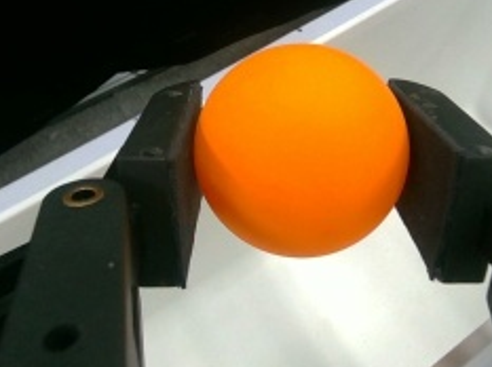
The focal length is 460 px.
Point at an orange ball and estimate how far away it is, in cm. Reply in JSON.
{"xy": [300, 148], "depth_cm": 8.0}
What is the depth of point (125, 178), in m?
0.077
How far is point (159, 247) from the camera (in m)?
0.079
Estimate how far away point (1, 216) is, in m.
0.128
